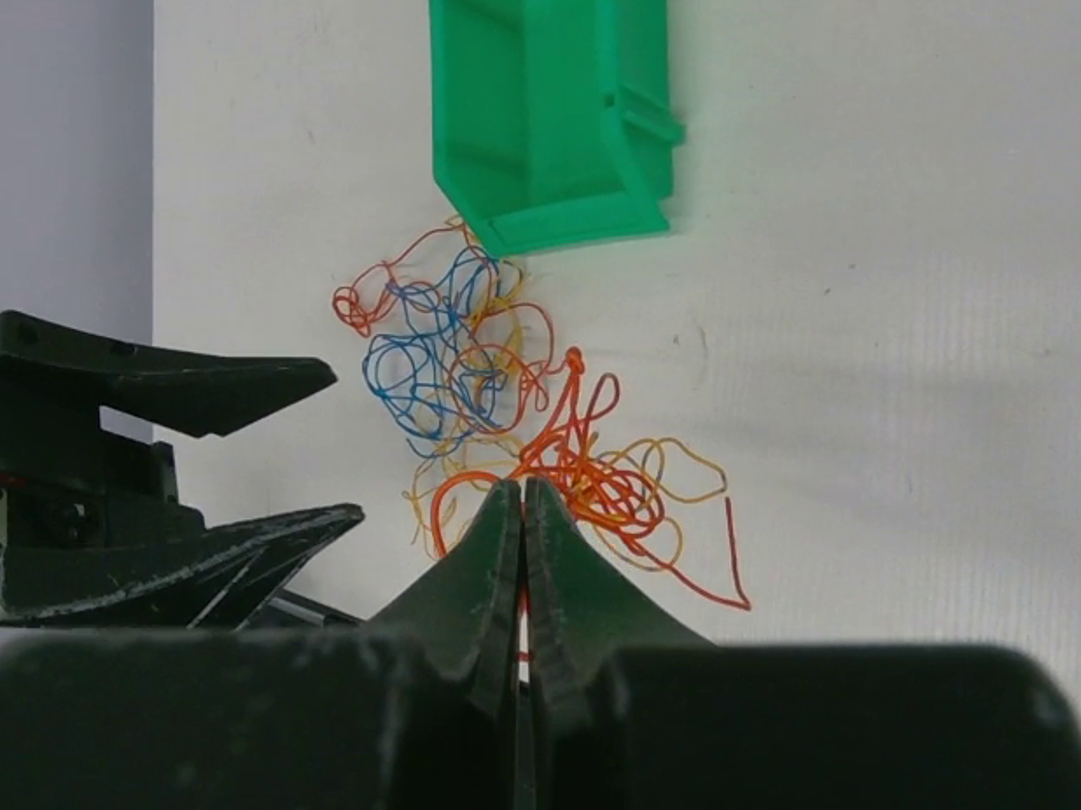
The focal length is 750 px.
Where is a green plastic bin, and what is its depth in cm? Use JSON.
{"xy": [558, 132], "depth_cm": 46.7}
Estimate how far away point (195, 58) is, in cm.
70.0
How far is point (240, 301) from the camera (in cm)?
67.3
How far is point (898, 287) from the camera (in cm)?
35.8
